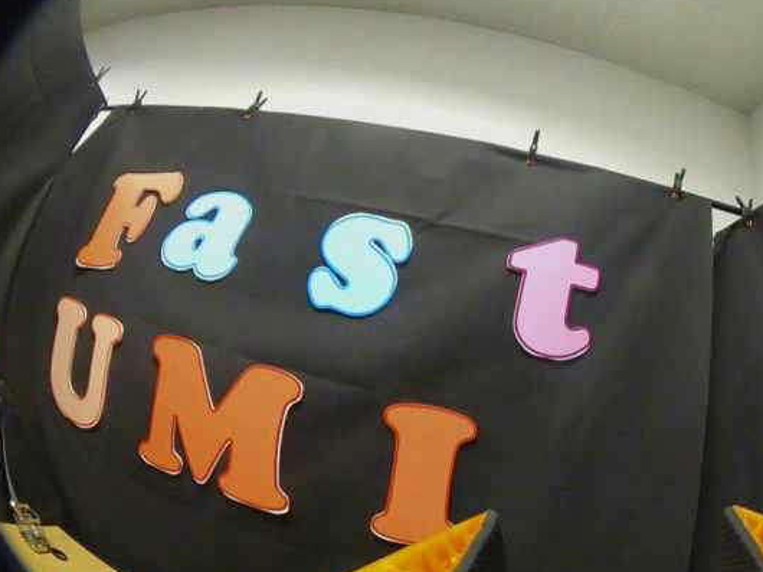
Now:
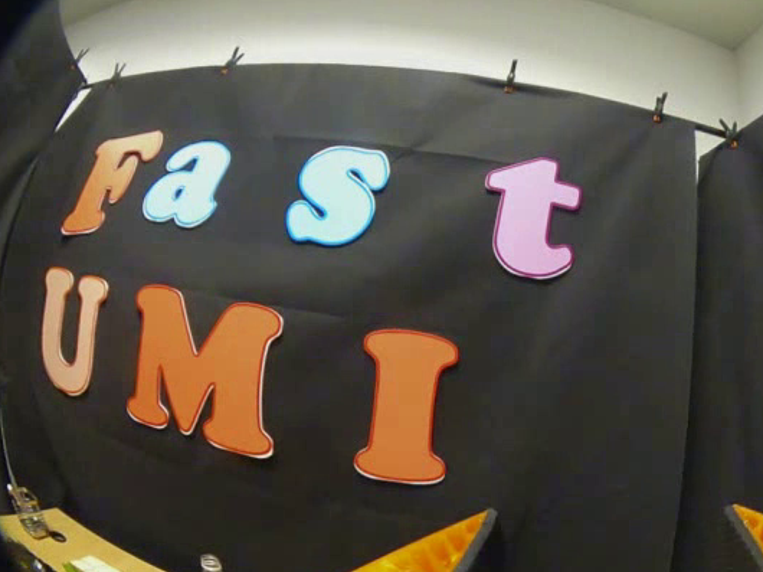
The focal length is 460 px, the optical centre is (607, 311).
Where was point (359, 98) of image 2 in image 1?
[381, 162]
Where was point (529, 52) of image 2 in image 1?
[547, 117]
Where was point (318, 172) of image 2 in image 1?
[341, 238]
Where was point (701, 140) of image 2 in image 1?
[717, 218]
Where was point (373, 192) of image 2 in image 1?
[395, 264]
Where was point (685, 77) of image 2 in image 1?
[701, 146]
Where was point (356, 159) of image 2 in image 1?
[379, 228]
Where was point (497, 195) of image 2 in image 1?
[518, 274]
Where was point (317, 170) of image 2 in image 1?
[339, 237]
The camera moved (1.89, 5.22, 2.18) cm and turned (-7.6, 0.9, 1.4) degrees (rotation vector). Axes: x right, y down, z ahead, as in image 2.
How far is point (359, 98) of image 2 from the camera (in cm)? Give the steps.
Same point in image 1: (381, 162)
Lens distortion: too large to triangulate
Depth ≈ 75.5 cm
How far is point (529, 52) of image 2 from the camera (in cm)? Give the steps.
Same point in image 1: (547, 117)
Lens distortion: too large to triangulate
Depth ≈ 161.1 cm
